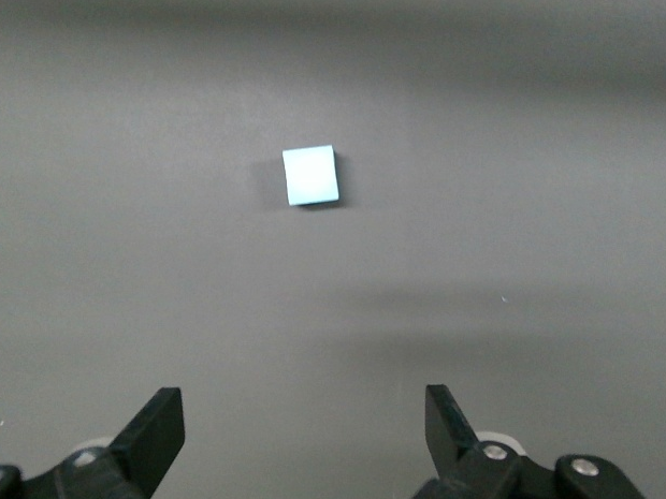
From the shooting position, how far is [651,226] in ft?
1.797

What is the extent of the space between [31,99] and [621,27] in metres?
0.748

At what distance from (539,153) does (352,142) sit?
24.2 cm

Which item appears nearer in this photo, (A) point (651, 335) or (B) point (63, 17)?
(B) point (63, 17)

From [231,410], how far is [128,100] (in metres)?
0.440

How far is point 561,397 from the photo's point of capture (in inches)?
22.80

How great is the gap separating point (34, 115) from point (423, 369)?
0.615 meters

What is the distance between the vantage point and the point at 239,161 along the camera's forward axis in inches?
21.33

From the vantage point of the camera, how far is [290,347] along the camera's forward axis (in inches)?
22.53

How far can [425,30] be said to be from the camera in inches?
20.43

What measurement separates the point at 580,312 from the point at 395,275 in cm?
25.9

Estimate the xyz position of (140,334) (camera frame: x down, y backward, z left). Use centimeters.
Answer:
(11.8, -57.1, 26.7)

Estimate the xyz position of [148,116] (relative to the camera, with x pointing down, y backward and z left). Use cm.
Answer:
(-17.1, -53.4, 23.7)

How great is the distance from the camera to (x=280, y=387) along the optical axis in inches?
22.84

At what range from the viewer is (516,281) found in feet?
1.832

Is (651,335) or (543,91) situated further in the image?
(651,335)

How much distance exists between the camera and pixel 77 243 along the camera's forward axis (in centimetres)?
55.6

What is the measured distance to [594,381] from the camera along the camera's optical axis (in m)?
0.576

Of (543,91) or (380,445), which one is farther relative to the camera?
(380,445)

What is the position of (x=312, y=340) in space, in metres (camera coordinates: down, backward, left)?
(0.126, -0.571, 0.029)

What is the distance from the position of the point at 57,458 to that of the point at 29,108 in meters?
0.491
